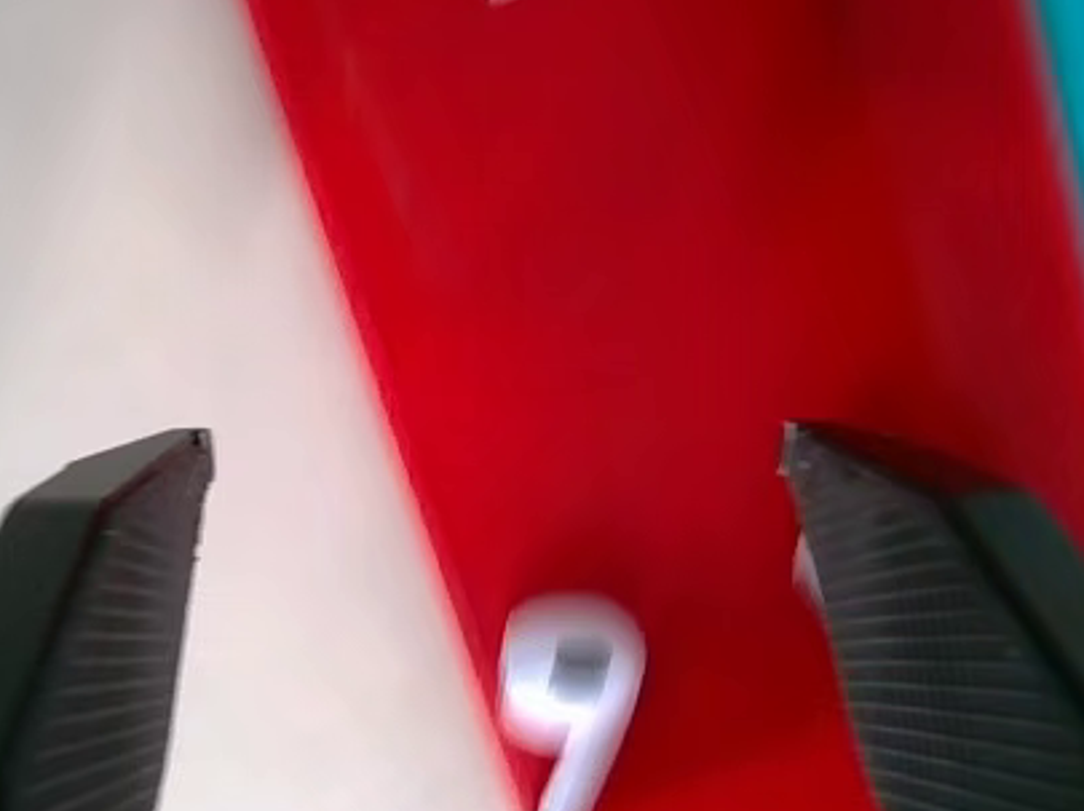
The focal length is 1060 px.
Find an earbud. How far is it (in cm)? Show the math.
Pixel: (574, 657)
Opposite edges: (507, 728), (624, 728)
Apparent size = 624 - 507 = 117 px
Actual size ≈ 1.8 cm
Distance from the camera = focal length · actual size / apparent size = 1060 · 1.8 / 117 = 16.3 cm
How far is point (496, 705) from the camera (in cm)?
17.1
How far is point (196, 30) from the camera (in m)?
0.169
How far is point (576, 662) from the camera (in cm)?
16.0
